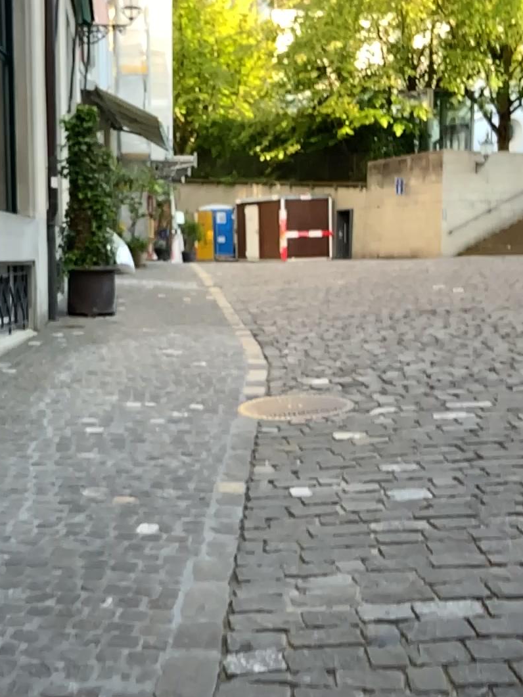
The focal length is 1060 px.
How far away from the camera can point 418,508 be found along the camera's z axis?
434 centimetres

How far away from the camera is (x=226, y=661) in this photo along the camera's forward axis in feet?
9.94

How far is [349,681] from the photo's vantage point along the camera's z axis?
292 cm

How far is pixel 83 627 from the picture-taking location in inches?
128

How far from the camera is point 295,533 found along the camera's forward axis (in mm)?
4085

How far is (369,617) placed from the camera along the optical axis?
334cm

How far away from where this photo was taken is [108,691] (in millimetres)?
2842

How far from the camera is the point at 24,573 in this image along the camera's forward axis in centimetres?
366
